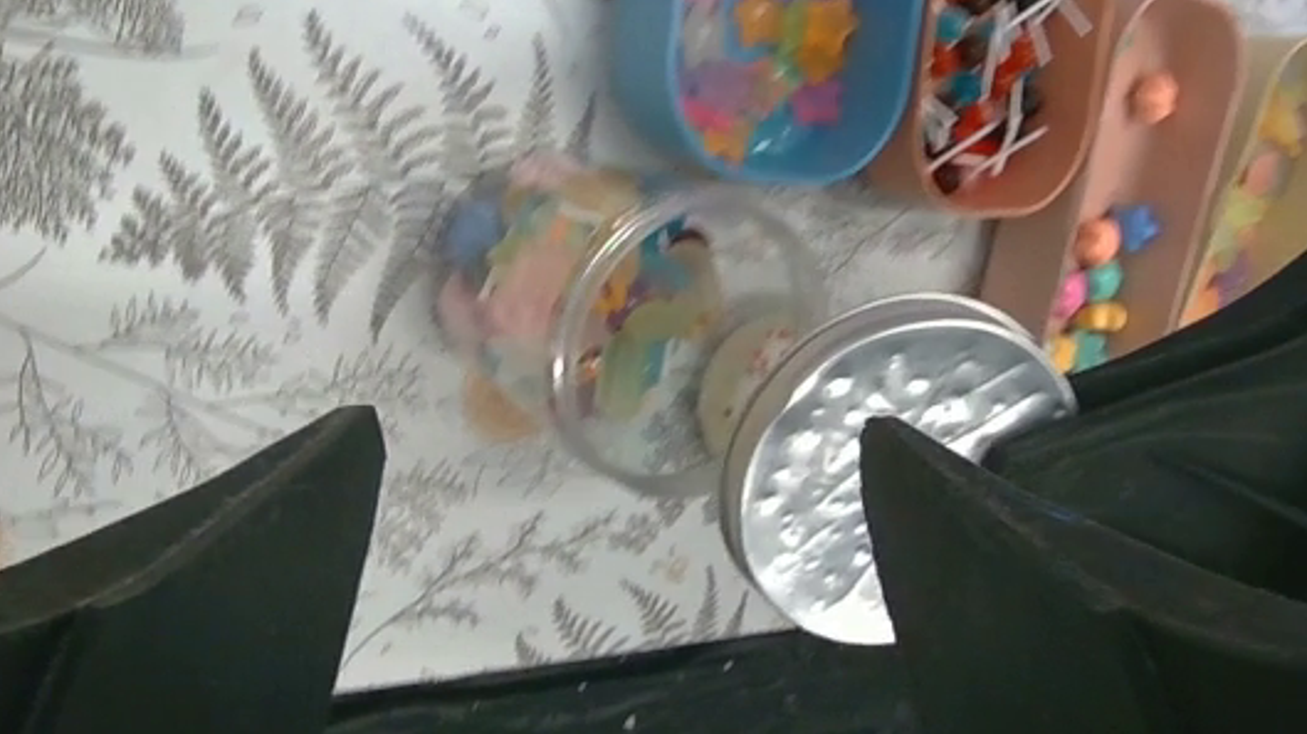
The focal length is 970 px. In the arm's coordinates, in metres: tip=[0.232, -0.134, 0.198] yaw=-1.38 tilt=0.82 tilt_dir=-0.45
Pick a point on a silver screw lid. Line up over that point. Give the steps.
Silver screw lid: pixel (821, 485)
Where the gripper would land: (307, 254)
Error right in the picture ≈ 0.070 m
Error up in the picture ≈ -0.035 m
Picture right, in the arm's axes = (cos(yaw), sin(yaw)) = (cos(-1.38), sin(-1.38)) = (0.190, -0.982)
Picture up, in the arm's axes = (-sin(yaw), cos(yaw)) = (0.982, 0.190)
Move = error right × picture right + error up × picture up = 0.070 × (0.190, -0.982) + (-0.035) × (0.982, 0.190) = (-0.021, -0.075) m
New position = tip + move = (0.232, -0.134) + (-0.021, -0.075) = (0.211, -0.209) m
Length of the move = √((-0.021)² + (-0.075)²) = 0.078 m
Already lined up (within 0.02 m)? 0.078 ≥ 0.02, so no
